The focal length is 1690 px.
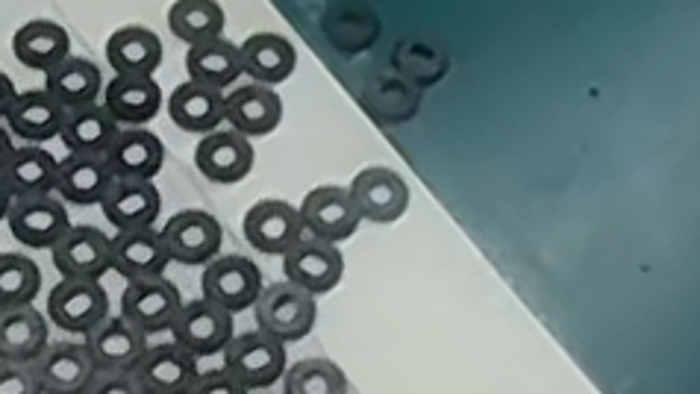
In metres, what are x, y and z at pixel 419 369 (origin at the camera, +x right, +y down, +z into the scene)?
(0.012, 0.030, 0.300)

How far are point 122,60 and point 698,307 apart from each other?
4.57 inches

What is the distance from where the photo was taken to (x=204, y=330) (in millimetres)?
297

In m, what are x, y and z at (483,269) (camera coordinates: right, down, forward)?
(0.024, 0.013, 0.312)

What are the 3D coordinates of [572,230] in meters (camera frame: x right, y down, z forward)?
(0.041, 0.006, 0.318)

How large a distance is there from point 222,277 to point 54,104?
0.047 meters

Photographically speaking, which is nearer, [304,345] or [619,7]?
[304,345]

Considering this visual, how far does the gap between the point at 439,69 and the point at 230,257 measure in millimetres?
58

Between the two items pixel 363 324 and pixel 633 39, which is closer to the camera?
pixel 363 324

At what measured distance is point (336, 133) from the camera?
31.8cm

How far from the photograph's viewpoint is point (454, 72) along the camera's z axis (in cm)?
32.9

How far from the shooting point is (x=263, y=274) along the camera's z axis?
0.993 feet

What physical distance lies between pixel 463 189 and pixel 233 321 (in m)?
0.052

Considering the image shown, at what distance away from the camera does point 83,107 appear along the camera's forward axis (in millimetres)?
315

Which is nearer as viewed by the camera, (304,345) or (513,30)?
(304,345)

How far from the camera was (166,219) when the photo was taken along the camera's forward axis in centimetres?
30.6

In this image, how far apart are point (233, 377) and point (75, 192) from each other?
46 millimetres

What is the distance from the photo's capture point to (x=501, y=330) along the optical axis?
1.007 ft

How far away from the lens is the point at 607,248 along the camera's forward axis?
12.47 inches

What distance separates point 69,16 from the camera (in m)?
0.324
